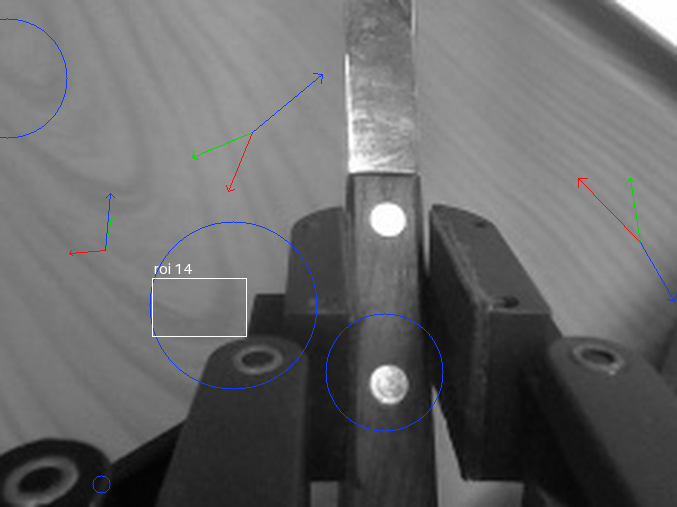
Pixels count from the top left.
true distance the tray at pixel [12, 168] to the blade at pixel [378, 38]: 5.0 inches
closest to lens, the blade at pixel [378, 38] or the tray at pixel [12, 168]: the blade
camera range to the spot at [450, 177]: 7.0 inches
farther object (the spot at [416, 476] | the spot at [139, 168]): the spot at [139, 168]
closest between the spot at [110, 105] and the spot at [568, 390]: the spot at [568, 390]
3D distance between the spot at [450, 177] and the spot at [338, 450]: 4.5 inches
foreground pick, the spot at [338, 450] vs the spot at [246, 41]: the spot at [338, 450]
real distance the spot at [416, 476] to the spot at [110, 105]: 6.1 inches
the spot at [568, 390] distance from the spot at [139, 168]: 5.9 inches
